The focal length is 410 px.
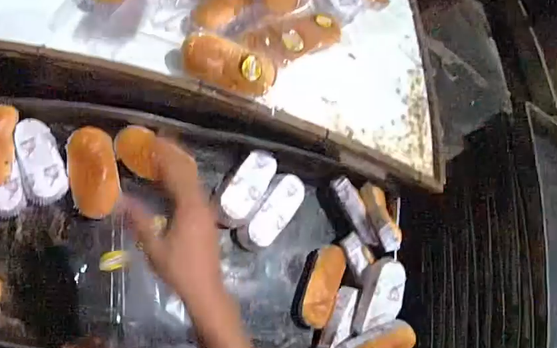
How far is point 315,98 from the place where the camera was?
699 millimetres

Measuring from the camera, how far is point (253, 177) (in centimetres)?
68.4

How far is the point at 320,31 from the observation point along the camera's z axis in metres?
0.706

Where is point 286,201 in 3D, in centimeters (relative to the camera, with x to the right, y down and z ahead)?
(1.4, 4.5, 70.0)

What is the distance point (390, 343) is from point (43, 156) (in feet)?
2.063

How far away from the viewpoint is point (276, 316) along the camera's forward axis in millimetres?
671

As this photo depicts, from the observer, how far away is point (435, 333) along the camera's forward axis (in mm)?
867

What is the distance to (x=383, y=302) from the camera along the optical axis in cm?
67.9

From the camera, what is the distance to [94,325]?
1.746ft

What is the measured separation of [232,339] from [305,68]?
0.510m

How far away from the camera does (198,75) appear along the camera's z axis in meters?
0.577

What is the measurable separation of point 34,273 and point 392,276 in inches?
23.32

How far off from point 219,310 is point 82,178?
1.203 ft

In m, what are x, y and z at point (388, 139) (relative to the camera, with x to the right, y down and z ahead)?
(0.203, -0.067, 0.734)

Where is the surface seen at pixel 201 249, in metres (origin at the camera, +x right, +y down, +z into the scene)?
(-0.062, 0.061, 0.328)

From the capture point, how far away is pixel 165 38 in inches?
23.73
